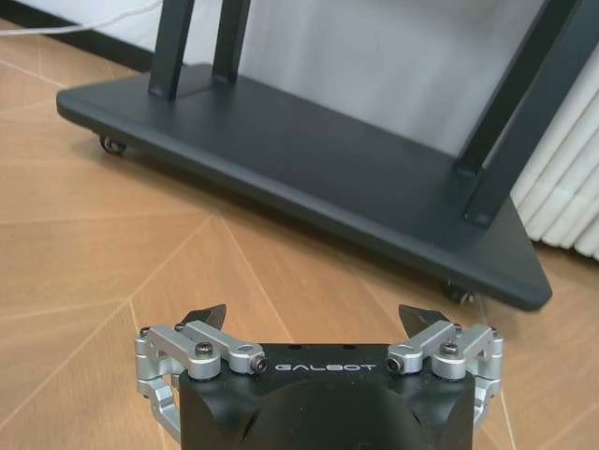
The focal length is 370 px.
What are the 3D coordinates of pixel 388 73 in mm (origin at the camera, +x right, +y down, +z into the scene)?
(197, -327, 768)

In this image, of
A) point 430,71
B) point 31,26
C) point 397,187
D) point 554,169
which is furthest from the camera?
point 31,26

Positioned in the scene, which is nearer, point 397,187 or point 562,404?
point 562,404

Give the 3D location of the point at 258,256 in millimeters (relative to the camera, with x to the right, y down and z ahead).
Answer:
(-48, 37, 487)

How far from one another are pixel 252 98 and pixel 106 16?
1.578ft

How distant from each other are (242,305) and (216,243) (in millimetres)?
107

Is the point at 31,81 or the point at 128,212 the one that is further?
the point at 31,81

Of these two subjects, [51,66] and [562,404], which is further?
[51,66]

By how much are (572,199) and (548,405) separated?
42.9cm

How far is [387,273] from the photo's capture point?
53.9cm

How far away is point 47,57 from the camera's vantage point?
0.83m

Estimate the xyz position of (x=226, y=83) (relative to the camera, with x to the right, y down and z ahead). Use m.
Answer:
(-0.141, -0.295, 0.743)

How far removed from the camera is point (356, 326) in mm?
436

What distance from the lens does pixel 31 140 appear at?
553mm

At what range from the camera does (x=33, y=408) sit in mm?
274

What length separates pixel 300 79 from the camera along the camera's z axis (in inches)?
32.37

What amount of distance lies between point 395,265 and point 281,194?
8.48 inches

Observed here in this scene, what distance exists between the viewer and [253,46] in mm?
815

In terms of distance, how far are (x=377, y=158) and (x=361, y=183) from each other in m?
0.12

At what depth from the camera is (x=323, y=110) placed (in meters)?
0.79

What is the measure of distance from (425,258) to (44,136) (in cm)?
59.7

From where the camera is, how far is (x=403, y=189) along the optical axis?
0.57 metres

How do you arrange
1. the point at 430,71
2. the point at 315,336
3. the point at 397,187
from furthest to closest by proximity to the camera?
the point at 430,71
the point at 397,187
the point at 315,336
